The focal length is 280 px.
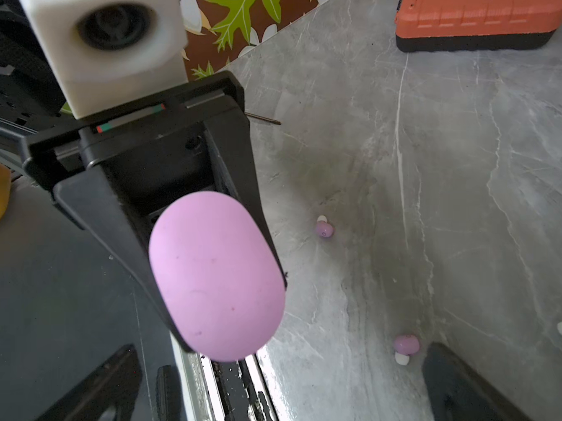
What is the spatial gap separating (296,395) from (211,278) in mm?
245

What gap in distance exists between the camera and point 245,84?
20.31 inches

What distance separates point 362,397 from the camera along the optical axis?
10.69 inches

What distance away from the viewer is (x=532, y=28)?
347mm

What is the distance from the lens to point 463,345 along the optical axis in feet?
0.872

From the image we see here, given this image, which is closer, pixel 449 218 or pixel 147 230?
pixel 147 230

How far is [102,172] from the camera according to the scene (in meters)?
0.113

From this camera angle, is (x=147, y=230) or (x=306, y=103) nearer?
(x=147, y=230)

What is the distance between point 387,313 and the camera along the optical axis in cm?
29.4

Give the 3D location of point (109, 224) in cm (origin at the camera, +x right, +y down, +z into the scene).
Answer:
(-6.7, 0.5, 10.9)

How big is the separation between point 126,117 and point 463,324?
0.316 m

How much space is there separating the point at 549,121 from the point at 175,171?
0.417 metres

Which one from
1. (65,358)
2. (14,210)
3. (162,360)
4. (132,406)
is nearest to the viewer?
(132,406)

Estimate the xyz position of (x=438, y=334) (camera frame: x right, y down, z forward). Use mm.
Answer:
(149, 110, 275)

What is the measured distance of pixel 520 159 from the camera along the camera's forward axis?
320 mm

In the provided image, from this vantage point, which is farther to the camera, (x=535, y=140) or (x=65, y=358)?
(x=65, y=358)

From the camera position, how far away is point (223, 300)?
9.6cm

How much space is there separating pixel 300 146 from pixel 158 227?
0.336 meters

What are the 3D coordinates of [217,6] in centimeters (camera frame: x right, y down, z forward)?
(-12.4, -37.5, 53.7)

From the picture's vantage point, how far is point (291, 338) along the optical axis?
0.311 meters

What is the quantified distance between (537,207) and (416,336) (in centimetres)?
17.9

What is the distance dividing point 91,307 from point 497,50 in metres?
0.661

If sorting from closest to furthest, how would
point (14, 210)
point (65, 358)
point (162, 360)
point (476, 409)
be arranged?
1. point (476, 409)
2. point (162, 360)
3. point (65, 358)
4. point (14, 210)
